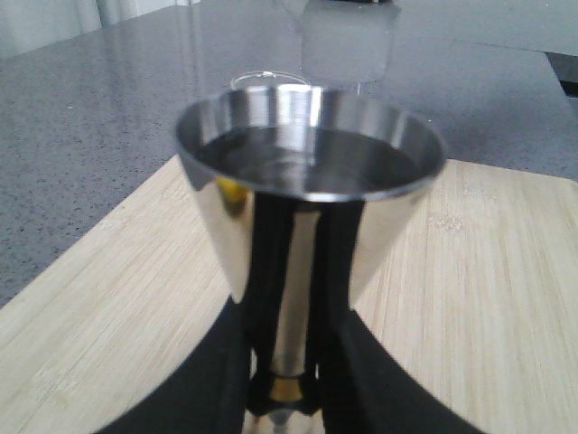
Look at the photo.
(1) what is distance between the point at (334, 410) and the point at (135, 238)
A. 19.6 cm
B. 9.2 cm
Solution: A. 19.6 cm
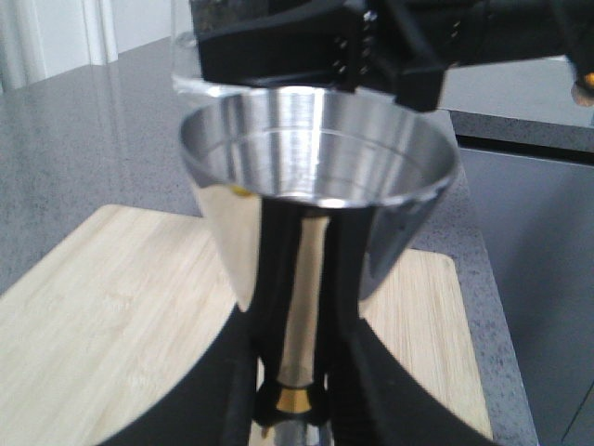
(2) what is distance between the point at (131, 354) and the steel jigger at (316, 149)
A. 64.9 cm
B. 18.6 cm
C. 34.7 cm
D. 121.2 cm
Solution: B. 18.6 cm
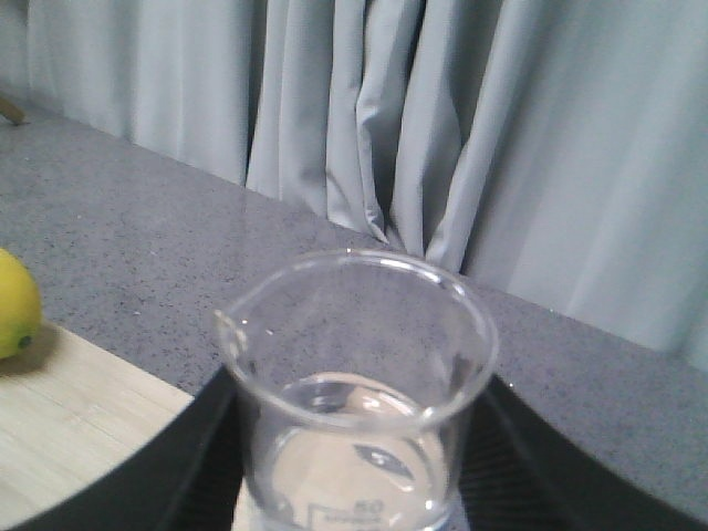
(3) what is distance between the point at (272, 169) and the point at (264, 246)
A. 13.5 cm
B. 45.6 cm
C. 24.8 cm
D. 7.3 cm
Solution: A. 13.5 cm
